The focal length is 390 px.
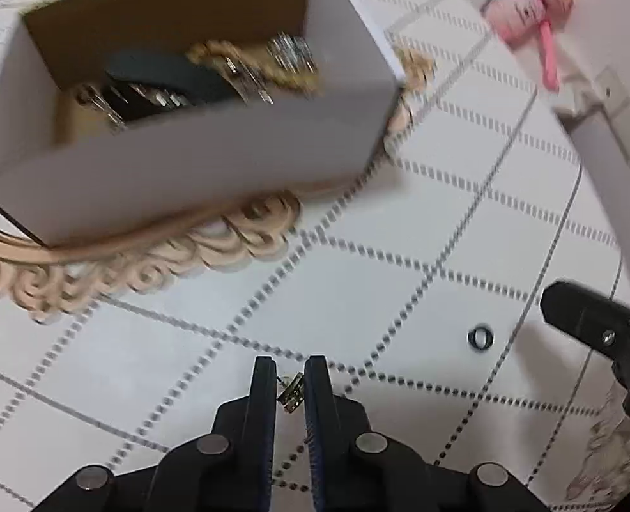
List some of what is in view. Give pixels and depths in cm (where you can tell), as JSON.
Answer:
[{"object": "gold scroll ornament", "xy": [61, 272], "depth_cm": 16.4}, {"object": "open white cardboard box", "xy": [182, 163], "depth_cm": 14.6}, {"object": "small dark ring", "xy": [480, 337]}, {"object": "tabletop", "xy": [156, 374], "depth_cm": 15.5}, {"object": "small gold earring", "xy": [291, 394]}]

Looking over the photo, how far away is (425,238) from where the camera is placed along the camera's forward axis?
0.194 metres

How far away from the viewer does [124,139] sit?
0.395ft

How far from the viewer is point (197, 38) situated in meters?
0.207

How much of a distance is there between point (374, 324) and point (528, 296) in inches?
3.61

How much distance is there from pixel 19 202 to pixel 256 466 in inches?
5.51

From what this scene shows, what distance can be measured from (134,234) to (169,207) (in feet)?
0.074

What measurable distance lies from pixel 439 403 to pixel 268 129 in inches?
5.52

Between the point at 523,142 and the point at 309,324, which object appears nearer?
the point at 309,324

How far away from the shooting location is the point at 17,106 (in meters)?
0.142

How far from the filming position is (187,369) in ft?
0.519

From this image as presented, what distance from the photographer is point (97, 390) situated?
0.148 metres

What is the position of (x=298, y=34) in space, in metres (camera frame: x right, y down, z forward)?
(-0.008, -0.145, 0.228)

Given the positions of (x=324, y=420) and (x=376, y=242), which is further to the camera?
(x=376, y=242)

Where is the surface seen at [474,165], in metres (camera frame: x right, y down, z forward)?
(0.095, -0.053, 0.216)

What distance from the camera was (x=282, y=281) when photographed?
0.177 m

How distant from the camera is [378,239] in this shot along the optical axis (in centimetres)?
19.1
